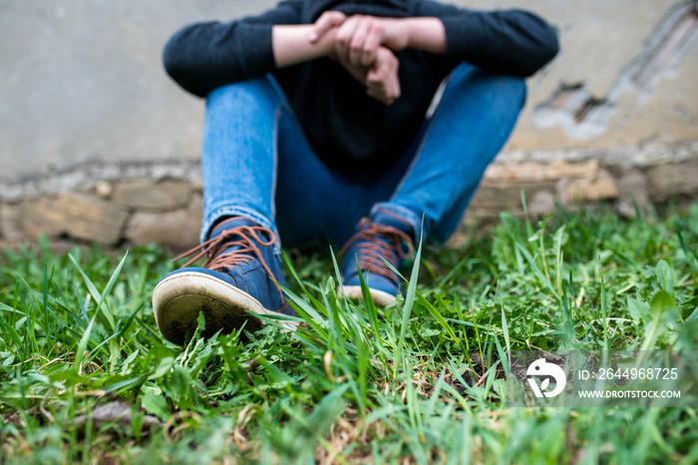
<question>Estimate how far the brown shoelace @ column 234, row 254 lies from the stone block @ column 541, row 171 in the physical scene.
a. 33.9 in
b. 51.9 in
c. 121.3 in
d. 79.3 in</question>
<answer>a. 33.9 in</answer>
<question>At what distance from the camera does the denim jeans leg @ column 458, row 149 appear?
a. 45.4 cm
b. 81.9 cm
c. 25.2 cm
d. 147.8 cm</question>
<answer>b. 81.9 cm</answer>
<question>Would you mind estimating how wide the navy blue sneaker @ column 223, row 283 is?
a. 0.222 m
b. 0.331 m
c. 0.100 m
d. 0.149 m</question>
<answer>c. 0.100 m</answer>
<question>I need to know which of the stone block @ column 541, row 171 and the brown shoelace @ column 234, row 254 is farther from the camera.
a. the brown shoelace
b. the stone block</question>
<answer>b. the stone block</answer>
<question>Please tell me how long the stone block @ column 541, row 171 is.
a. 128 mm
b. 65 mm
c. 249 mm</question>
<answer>c. 249 mm</answer>
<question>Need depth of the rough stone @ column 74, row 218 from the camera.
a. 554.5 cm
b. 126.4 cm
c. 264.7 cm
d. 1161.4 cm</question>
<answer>b. 126.4 cm</answer>
